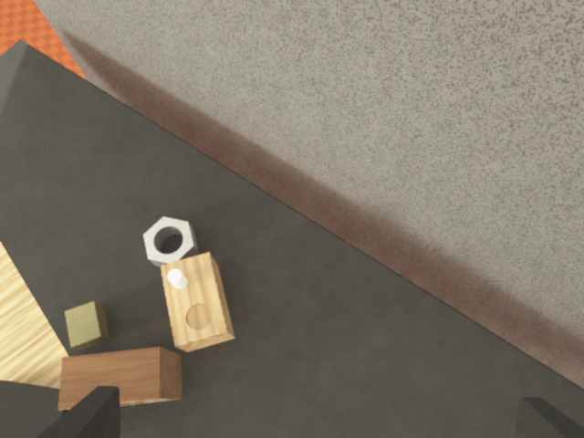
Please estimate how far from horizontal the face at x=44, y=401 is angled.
0 deg

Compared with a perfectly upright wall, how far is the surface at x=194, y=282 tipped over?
90 deg

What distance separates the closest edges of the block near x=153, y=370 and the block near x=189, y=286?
0.5 cm

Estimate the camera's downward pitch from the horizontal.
68 deg

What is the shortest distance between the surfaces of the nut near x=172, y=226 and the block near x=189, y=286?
0.5 cm

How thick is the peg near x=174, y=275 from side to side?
1.0 cm

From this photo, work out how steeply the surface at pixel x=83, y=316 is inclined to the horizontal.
0 deg

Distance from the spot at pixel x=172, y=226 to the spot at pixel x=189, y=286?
6.4 cm

